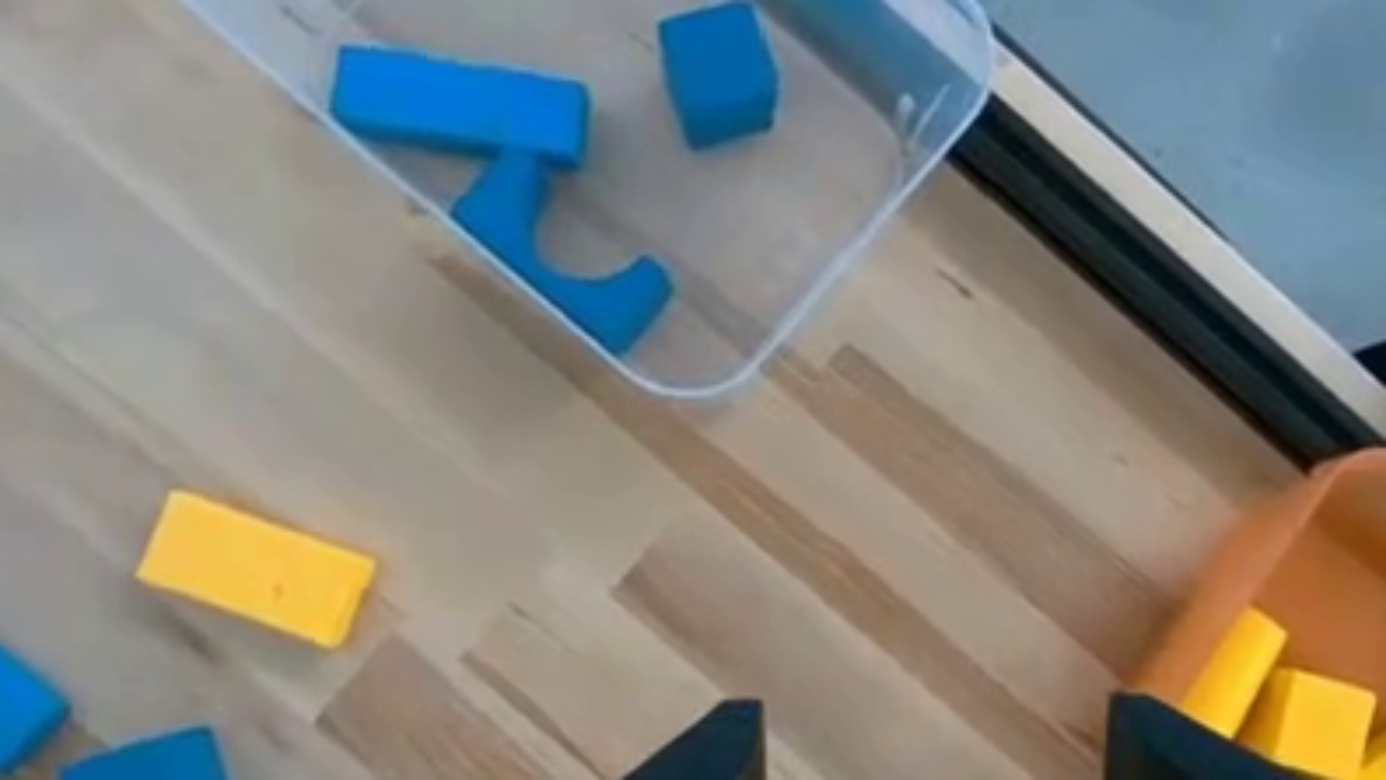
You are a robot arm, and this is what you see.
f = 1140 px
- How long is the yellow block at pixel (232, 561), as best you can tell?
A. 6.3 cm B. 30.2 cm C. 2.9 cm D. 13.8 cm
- A
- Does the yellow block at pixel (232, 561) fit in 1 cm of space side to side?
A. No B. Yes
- A
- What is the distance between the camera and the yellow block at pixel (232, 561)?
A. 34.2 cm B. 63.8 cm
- A
